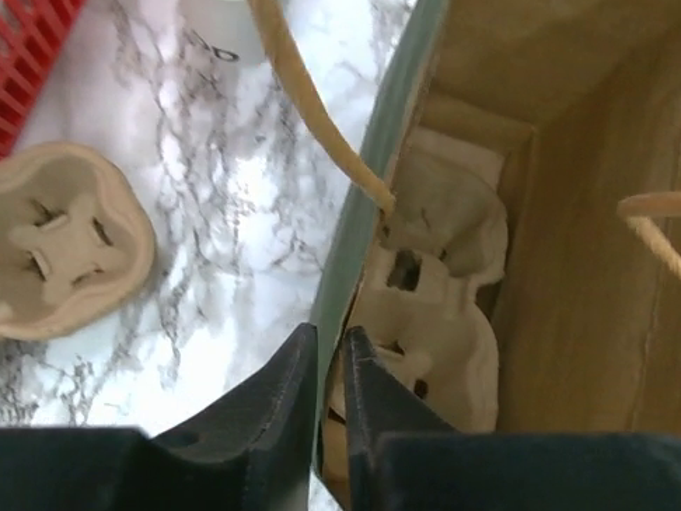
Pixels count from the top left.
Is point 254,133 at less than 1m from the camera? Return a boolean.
true
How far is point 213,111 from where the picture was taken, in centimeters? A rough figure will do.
approx. 40cm
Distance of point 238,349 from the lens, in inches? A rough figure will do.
approx. 15in
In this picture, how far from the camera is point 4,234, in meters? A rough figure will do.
approx. 0.34m
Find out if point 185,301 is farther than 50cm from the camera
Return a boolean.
false
